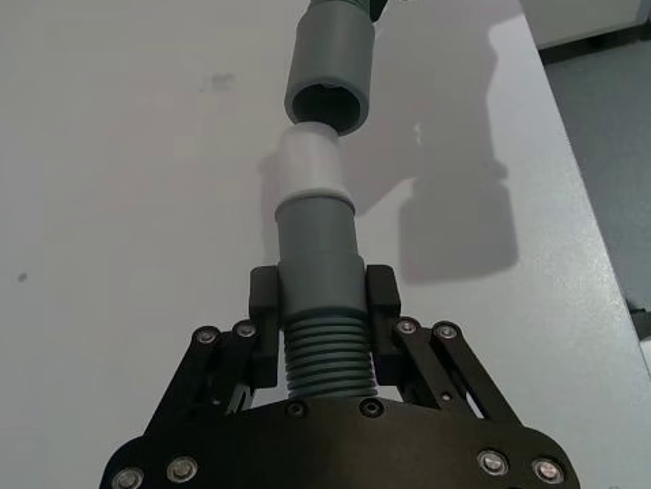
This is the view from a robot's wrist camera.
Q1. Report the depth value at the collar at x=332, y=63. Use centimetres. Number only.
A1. 18

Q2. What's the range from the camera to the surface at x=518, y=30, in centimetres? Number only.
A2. 33

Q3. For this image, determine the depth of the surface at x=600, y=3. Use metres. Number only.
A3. 1.02

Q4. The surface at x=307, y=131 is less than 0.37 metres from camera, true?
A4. Yes.

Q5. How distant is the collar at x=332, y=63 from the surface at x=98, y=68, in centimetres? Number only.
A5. 30

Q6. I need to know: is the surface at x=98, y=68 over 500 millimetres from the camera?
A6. No.

